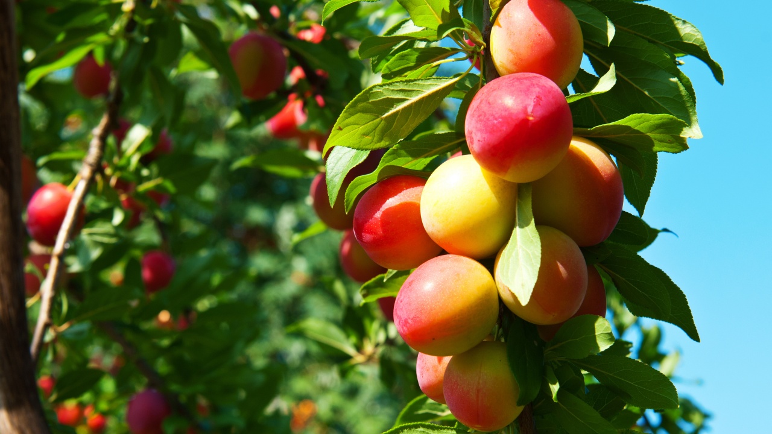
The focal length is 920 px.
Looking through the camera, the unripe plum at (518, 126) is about 314 mm away.
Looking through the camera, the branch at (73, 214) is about 577 mm away.
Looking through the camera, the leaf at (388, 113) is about 352 mm away.
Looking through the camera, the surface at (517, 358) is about 328 mm away.
